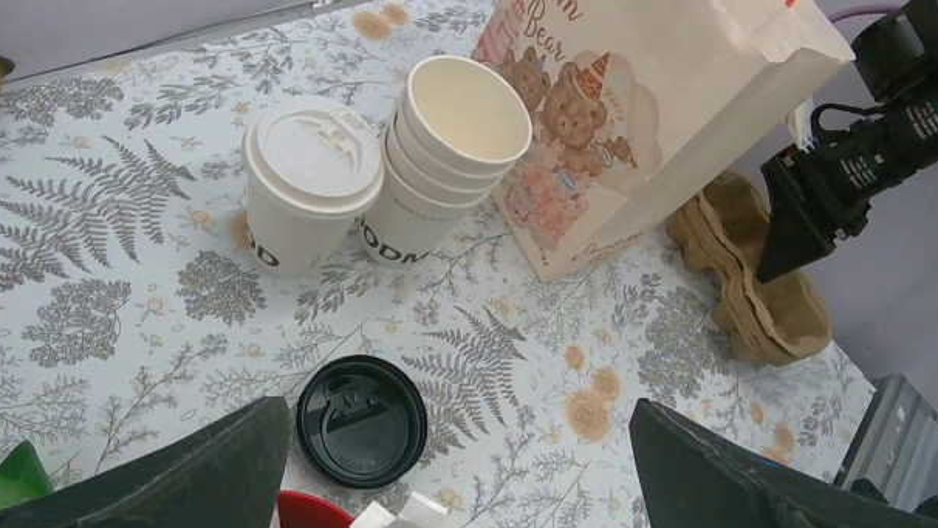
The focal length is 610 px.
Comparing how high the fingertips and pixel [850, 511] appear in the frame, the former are higher.
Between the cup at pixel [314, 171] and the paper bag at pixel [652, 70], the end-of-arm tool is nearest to the cup.
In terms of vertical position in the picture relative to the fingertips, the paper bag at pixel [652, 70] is further up.
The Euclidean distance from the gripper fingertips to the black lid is 28.8 cm.
